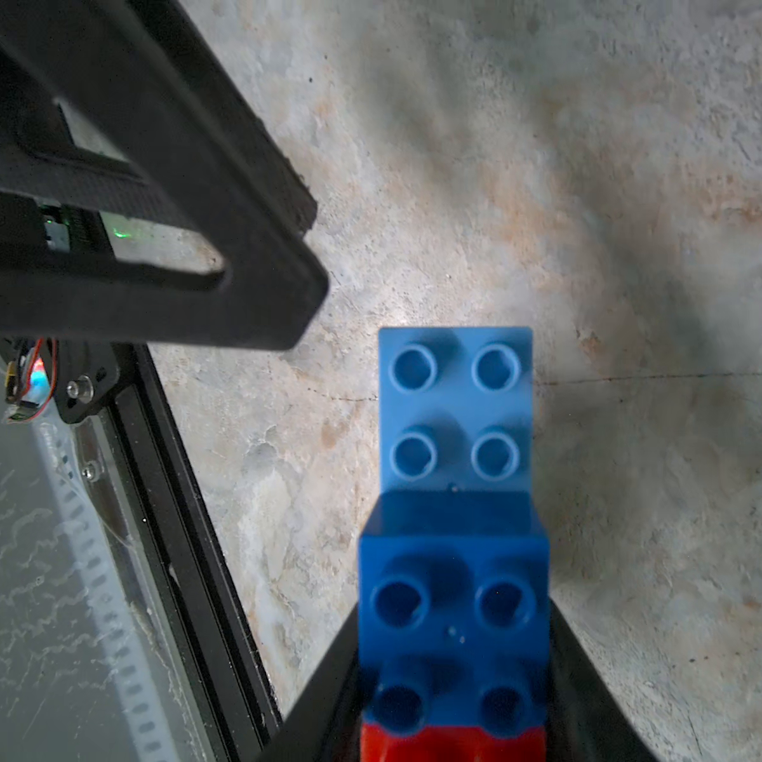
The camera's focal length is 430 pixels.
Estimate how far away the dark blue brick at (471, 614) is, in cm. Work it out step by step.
True size ≈ 3.2 cm
Endpoints: (359, 614), (548, 614)
Size in the image = 548 − 359 = 189 px
Distance from the camera = focal length × true size / size in the image = 430 × 3.2 / 189 = 7.3 cm
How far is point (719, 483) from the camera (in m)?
0.141
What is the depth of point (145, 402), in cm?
25.2
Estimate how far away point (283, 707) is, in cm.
22.3
